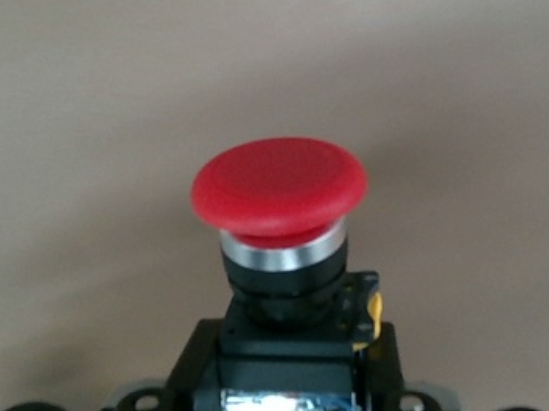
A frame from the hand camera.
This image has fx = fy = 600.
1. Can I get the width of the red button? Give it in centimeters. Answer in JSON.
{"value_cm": 3.8}
